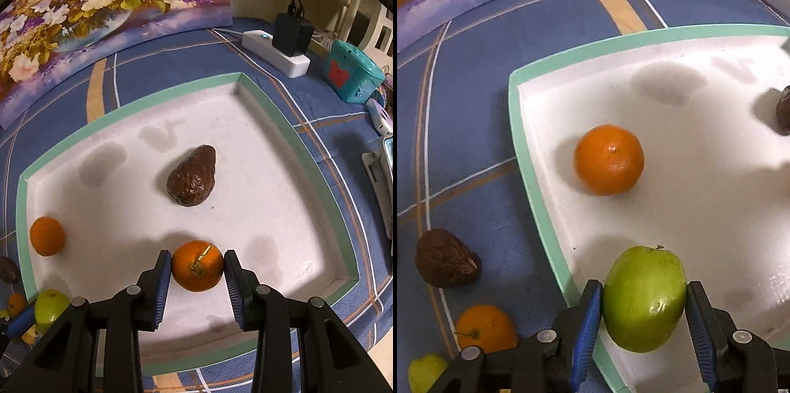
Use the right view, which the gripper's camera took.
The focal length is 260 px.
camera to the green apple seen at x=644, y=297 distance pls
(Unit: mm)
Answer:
98mm.
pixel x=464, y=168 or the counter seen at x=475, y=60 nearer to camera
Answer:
Pixel x=464, y=168.
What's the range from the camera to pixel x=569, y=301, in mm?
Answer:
110mm.
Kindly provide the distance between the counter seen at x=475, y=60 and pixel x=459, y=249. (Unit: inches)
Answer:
7.4in.
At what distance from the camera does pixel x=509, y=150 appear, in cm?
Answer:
17.6cm.
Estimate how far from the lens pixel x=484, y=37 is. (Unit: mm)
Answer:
231mm.
